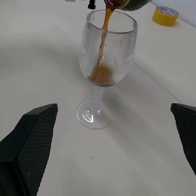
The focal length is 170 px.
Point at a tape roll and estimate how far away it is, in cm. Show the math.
Location: (165, 15)
Edge pixels: (154, 12), (176, 20)
Size in pixels = √((176 - 154)² + (20 - 12)²) = 23 px
True size ≈ 9.0 cm
Depth = focal length · true size / size in pixels = 170 · 9.0 / 23 = 66.5 cm
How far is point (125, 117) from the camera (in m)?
0.324
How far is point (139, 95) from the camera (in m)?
0.369
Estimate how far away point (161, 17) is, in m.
0.632
